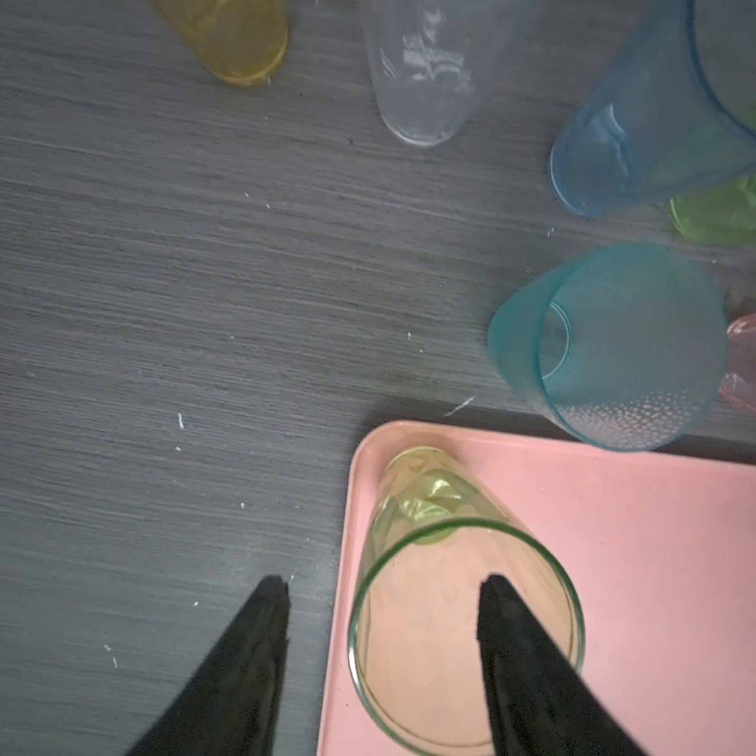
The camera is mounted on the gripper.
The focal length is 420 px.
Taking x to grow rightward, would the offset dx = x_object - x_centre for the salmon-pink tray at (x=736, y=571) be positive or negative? positive
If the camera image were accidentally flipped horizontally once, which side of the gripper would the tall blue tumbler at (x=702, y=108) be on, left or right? left
